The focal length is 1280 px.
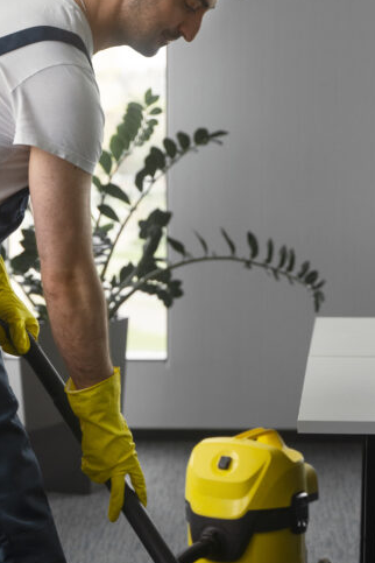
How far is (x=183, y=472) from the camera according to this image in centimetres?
430

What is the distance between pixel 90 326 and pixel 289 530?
113 cm

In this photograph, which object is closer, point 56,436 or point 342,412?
point 342,412

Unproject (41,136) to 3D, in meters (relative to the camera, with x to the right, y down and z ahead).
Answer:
(-0.20, -0.19, 1.73)

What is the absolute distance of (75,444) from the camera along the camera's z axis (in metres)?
4.10

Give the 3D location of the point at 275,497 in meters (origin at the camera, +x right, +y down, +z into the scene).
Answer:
(0.19, 0.47, 2.76)

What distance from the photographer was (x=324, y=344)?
9.57 ft

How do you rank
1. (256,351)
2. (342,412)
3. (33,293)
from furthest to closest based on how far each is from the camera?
1. (256,351)
2. (33,293)
3. (342,412)

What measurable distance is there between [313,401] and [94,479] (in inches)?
19.7

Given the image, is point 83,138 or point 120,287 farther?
point 120,287

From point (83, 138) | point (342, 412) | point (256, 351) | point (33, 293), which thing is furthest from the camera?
point (256, 351)

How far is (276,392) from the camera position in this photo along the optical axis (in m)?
4.71

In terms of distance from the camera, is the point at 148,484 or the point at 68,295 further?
the point at 148,484

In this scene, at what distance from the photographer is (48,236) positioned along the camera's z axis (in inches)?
69.4

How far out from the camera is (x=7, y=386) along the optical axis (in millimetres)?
1901

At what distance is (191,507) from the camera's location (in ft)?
9.32

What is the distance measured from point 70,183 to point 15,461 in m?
0.41

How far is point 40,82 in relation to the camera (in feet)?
5.72

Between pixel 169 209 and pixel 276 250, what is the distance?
41cm

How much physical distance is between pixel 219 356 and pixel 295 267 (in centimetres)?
42

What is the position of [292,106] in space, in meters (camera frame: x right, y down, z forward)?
(0.37, -0.62, 4.64)

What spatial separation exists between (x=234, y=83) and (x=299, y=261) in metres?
0.67

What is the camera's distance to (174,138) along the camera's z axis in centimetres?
468
